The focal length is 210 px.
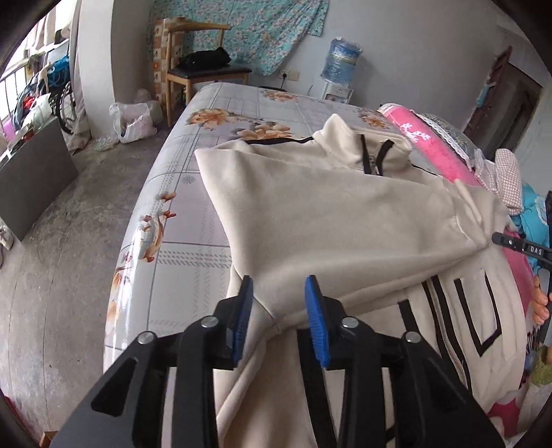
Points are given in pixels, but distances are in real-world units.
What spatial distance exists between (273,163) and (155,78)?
5.283 feet

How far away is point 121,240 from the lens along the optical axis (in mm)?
643

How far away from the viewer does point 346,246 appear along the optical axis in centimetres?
19.1

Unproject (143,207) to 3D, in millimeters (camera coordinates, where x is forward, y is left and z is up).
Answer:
(193, 141, 26)

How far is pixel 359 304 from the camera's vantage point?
163 mm

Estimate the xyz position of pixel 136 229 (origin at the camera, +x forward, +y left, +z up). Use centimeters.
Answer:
(17.5, 13.6, 0.2)

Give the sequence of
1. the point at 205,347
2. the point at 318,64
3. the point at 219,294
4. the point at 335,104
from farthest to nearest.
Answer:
the point at 318,64, the point at 335,104, the point at 219,294, the point at 205,347

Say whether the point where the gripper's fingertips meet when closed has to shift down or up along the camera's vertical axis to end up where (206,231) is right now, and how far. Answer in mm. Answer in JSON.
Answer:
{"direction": "up", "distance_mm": 35}

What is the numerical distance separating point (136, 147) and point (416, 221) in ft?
4.386

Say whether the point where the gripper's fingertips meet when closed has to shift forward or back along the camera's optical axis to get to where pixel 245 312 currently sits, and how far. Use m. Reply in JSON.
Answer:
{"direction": "back", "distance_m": 0.040}

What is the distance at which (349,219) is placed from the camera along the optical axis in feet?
0.705

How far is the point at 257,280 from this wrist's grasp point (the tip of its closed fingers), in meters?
0.024

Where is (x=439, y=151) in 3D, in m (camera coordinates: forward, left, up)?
(0.443, -0.468, 0.231)

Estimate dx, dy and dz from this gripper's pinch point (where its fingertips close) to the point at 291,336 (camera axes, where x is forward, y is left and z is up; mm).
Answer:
(10, -11, -42)

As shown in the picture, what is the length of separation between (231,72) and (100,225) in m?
0.968

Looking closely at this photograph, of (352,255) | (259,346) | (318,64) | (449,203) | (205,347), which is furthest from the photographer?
(318,64)

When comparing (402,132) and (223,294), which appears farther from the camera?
(402,132)

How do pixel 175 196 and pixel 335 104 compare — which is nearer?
pixel 175 196

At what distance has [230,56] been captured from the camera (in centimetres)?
117.7

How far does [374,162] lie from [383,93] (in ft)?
6.424

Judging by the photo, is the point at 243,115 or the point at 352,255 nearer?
the point at 352,255

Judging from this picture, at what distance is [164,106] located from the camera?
1178mm

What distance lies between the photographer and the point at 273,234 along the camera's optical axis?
0.178 m

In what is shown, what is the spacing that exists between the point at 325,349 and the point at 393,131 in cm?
61.0

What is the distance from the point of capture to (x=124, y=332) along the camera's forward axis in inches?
4.68

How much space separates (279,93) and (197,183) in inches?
17.35

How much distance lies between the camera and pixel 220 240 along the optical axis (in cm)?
18.3
